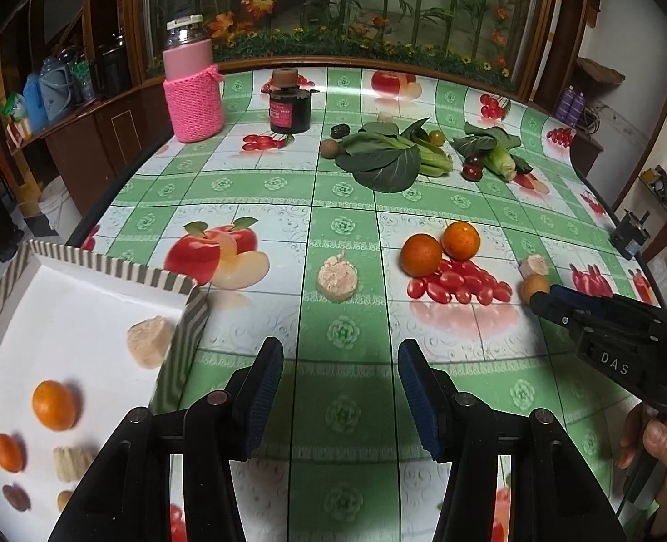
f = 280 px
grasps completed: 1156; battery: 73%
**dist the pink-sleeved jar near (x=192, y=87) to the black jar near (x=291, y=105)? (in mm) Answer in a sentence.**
The black jar near (x=291, y=105) lies at a distance from the pink-sleeved jar near (x=192, y=87) of about 135 millimetres.

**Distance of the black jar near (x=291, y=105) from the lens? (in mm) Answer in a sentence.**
Relative to the camera, the black jar near (x=291, y=105) sits at a depth of 314 millimetres.

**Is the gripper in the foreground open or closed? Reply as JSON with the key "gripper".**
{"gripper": "open"}

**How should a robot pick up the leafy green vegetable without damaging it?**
Grip the stalks gently, not the leaves.

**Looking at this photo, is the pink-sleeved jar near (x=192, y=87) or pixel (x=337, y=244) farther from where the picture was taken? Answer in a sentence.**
Ranking the pink-sleeved jar near (x=192, y=87) and pixel (x=337, y=244) by depth, the farther comes out as the pink-sleeved jar near (x=192, y=87).

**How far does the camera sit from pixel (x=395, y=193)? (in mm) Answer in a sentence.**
The distance between the lens and pixel (x=395, y=193) is 270 millimetres.

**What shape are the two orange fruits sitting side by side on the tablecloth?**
Round, like balls.

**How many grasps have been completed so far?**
1156 grasps have been completed so far.

